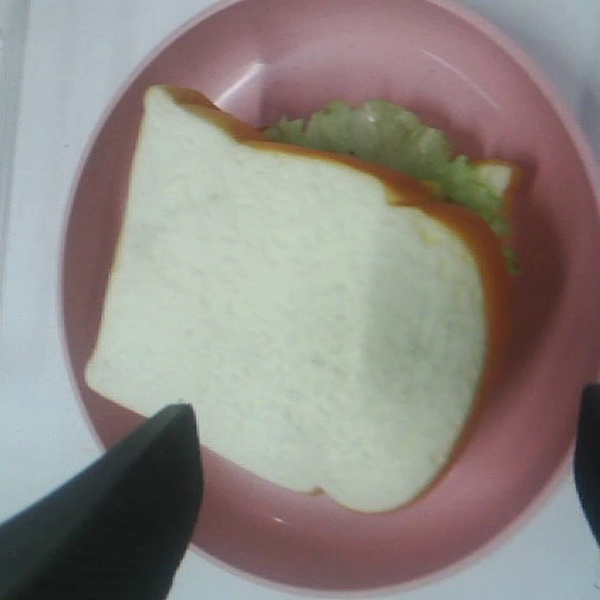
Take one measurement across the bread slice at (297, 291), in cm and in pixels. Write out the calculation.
Actual span ≈ 9.8 cm
Opposite edges: (230, 459), (351, 159)
Span in the image = √((351 - 230)² + (459 - 159)²) = 323 px
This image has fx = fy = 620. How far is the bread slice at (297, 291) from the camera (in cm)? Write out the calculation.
Depth = focal length × actual span / span in the image = 620 × 9.8 / 323 = 18.8 cm
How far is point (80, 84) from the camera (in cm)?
27.8
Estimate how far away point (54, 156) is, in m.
0.285
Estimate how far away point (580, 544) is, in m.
0.212
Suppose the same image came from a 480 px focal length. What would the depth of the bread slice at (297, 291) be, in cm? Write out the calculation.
Depth = focal length × actual span / span in the image = 480 × 9.8 / 323 = 14.6 cm
